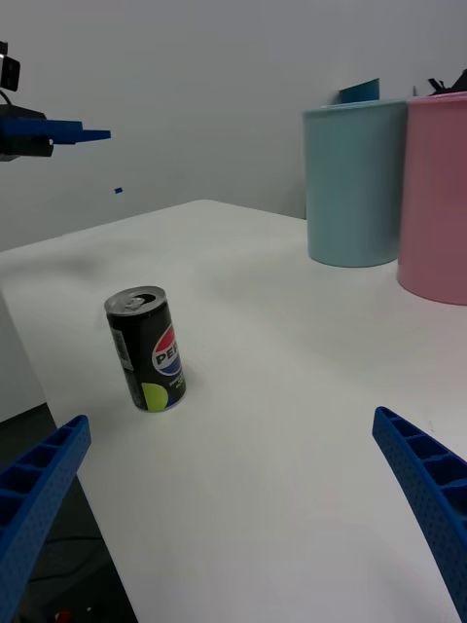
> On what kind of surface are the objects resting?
A white tabletop
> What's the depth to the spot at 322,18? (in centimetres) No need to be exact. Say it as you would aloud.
One hundred seventy-four centimetres.
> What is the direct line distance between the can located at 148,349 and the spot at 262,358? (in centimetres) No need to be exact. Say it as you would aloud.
Thirteen centimetres.
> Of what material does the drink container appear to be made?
Metal
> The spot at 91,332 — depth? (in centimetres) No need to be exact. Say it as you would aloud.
Fifty centimetres.
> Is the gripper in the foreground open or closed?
Open
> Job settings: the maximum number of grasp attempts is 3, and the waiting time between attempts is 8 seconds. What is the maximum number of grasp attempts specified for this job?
3 attempts
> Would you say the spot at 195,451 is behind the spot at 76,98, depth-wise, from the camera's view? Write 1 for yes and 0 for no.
0
